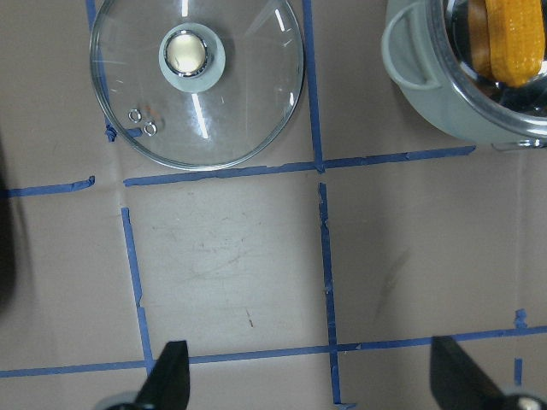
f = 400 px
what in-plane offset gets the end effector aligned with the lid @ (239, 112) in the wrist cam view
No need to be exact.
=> Translate 5 cm to the left and 13 cm up.
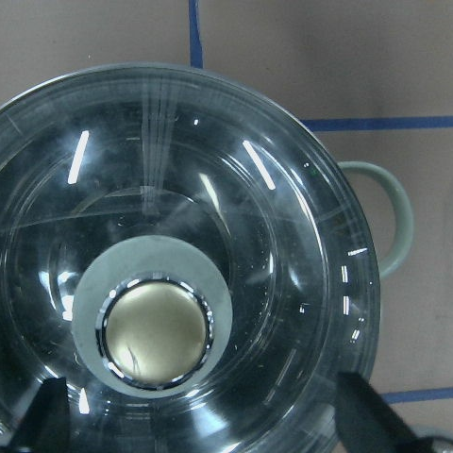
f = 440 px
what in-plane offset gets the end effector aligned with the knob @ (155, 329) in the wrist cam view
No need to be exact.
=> Translate 2 cm to the left and 2 cm up.
